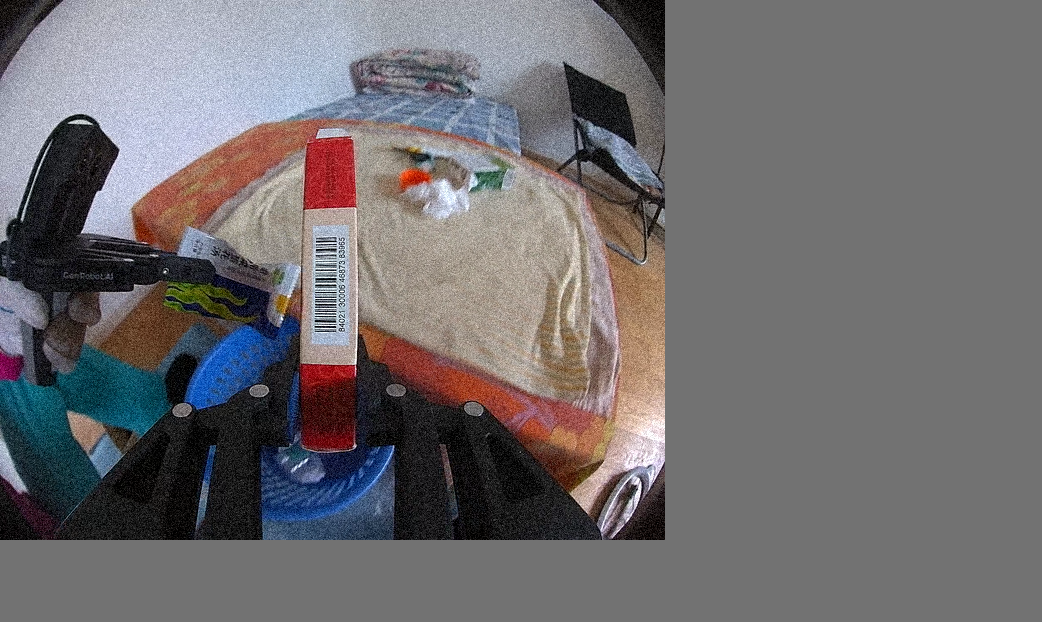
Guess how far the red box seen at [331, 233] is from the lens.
Somewhere near 9.6 centimetres.
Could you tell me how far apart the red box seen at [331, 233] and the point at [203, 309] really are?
That's roughly 13.9 centimetres.
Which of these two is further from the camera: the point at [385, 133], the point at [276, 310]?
My answer is the point at [385, 133].
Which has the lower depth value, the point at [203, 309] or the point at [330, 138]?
The point at [330, 138] is nearer.
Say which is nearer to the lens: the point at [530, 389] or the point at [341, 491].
Looks like the point at [530, 389].
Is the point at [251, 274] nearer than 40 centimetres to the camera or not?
yes
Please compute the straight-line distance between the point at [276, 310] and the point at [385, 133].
I'd say 54.2 centimetres.
